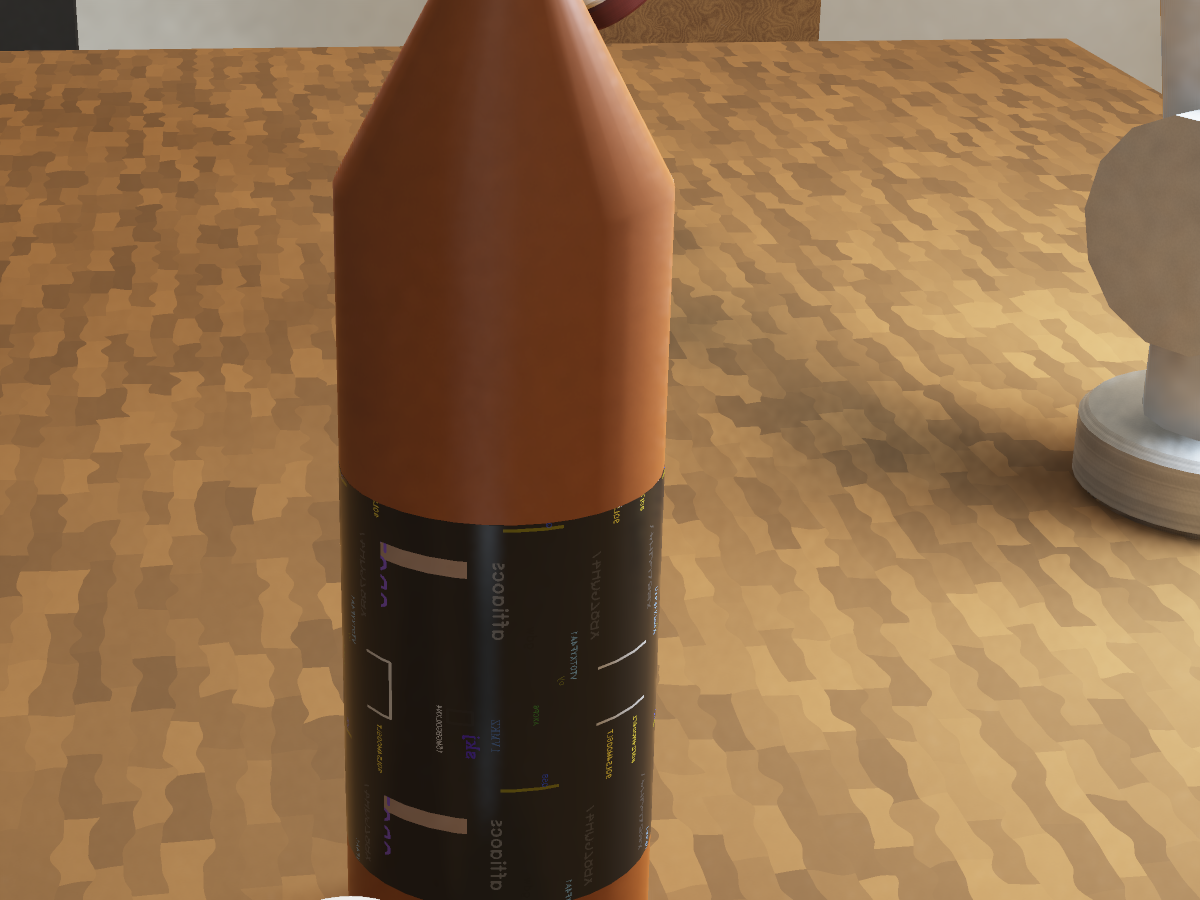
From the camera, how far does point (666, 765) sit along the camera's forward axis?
29.78 inches

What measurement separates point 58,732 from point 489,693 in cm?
24.8

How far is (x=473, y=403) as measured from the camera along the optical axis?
549mm

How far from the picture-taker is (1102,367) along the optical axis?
3.726 ft

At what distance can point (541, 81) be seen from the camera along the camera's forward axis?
0.536m

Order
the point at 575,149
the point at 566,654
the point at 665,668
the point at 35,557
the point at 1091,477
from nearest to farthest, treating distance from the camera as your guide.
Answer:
the point at 575,149 → the point at 566,654 → the point at 665,668 → the point at 35,557 → the point at 1091,477

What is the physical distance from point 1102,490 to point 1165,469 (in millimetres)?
37

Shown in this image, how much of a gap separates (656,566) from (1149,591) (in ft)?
1.174

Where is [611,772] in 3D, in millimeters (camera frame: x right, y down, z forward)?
(3, 88, 603)

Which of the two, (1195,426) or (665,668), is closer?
(665,668)

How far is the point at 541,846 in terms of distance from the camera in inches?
23.57

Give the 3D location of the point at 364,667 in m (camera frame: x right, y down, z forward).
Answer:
(-0.063, 0.058, 0.596)

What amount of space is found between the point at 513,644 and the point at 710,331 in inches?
24.21

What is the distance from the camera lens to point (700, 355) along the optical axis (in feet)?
3.733

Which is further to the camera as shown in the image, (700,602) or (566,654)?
(700,602)

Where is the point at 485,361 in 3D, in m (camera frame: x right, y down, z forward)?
(-0.028, -0.022, 0.544)

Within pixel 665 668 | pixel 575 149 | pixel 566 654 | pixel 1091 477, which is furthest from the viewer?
pixel 1091 477

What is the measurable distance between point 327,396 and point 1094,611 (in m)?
0.391

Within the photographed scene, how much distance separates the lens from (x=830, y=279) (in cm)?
126.1

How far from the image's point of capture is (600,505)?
1.864 feet

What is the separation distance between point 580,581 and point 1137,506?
1.452 feet

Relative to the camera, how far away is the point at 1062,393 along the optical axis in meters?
1.099

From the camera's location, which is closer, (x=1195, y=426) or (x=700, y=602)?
(x=700, y=602)
